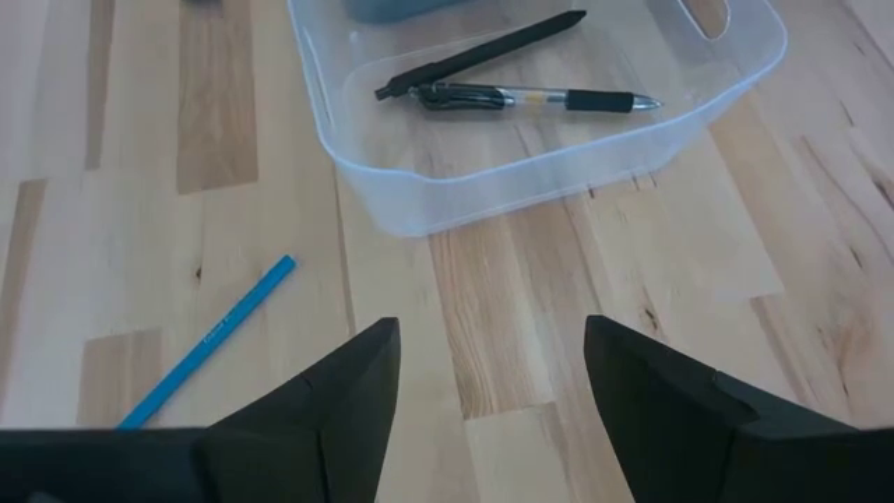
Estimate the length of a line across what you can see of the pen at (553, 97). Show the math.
Actual size ≈ 14.1 cm
Opposite edges: (412, 95), (657, 99)
Size in pixels = √((657 − 412)² + (99 − 95)²) = 245 px
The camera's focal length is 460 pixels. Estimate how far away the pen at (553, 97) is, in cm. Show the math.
Distance = focal length × actual size / size in pixels = 460 × 14.1 / 245 = 26.5 cm
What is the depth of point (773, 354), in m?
0.219
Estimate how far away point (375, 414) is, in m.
0.083
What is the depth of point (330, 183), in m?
0.252
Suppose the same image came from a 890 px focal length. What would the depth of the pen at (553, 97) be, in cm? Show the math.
Distance = focal length × actual size / size in pixels = 890 × 14.1 / 245 = 51.2 cm
